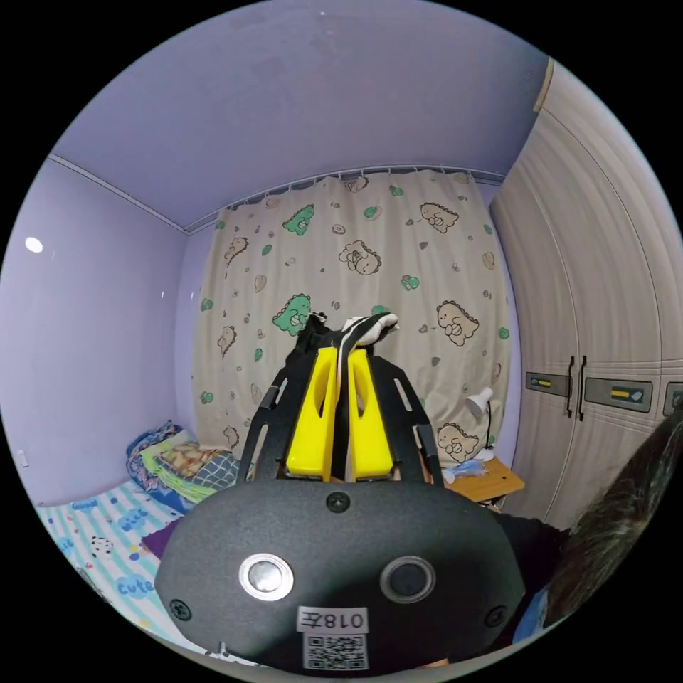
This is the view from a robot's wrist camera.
depth of the lamp
Round it. Say it as you would aloud.

Three feet

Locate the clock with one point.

Clock not found

